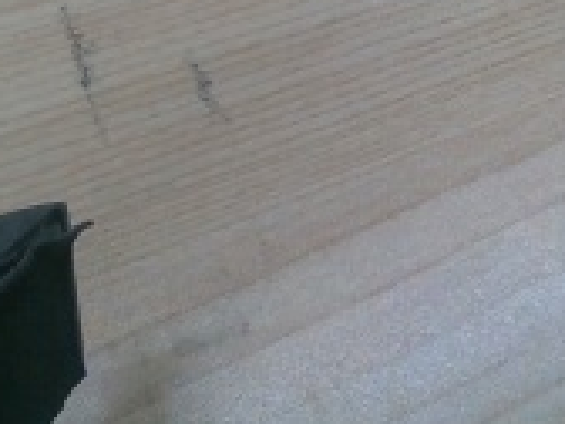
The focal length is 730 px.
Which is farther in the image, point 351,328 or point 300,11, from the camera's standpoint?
point 300,11

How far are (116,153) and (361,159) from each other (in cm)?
4.6

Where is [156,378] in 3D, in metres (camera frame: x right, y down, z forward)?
(-0.020, 0.026, 0.118)

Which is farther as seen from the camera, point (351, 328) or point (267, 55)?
point (267, 55)

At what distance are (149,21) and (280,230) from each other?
0.181 ft

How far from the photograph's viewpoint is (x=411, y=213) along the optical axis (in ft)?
0.425

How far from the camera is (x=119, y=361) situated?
11.9cm

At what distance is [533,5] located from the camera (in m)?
0.151

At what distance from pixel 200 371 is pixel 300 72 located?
0.203 feet

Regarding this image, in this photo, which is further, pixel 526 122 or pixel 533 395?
pixel 526 122

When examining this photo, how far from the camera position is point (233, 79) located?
0.144m

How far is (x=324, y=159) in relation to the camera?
0.135m

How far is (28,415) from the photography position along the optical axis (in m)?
0.082

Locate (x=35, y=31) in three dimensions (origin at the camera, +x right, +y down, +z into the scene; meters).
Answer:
(-0.051, -0.037, 0.151)

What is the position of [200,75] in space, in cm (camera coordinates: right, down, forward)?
(-1.6, -2.7, 14.5)

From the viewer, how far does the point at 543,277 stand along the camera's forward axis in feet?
0.403

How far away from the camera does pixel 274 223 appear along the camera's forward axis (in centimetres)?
12.9

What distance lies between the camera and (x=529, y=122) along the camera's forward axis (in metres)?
0.137

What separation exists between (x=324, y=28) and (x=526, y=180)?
0.051m
